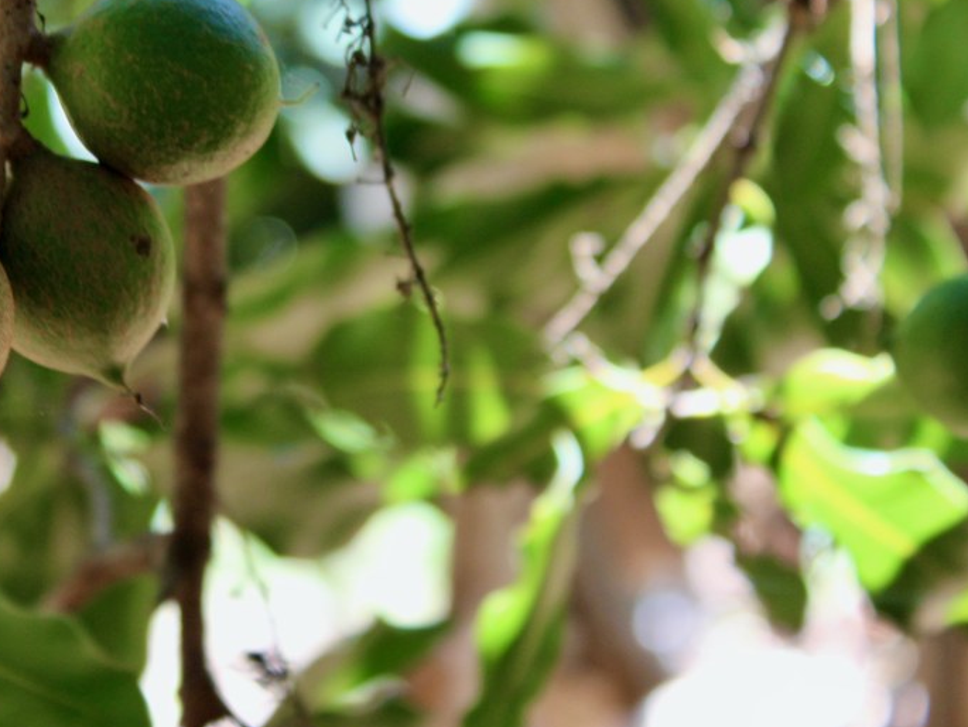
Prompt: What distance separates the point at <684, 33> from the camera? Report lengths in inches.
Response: It's about 23.0 in away.

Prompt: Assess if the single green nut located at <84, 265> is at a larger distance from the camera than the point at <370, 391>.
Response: No.

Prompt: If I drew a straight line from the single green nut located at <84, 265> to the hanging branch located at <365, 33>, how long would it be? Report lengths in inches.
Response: Roughly 2.6 in in a straight line.

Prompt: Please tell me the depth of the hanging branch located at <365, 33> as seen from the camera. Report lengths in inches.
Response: Around 13.9 in.

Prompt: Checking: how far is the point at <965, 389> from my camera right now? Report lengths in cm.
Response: The camera is 39.5 cm from the point at <965, 389>.

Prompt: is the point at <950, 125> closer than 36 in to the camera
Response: Yes.

